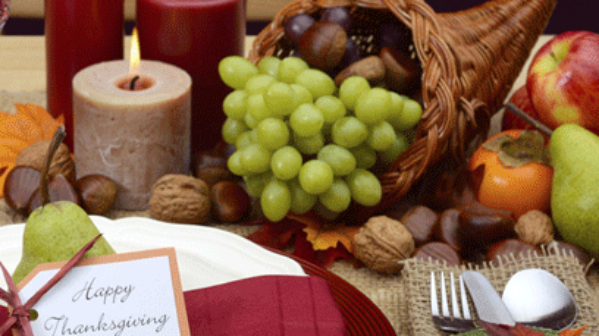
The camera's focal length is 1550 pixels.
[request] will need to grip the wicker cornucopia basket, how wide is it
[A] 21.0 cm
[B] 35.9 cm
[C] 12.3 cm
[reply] [C] 12.3 cm
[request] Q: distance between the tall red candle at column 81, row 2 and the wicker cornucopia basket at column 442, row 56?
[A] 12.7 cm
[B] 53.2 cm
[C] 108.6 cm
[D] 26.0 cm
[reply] [D] 26.0 cm
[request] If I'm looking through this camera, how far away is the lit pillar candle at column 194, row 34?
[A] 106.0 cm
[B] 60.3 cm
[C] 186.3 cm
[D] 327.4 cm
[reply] [A] 106.0 cm
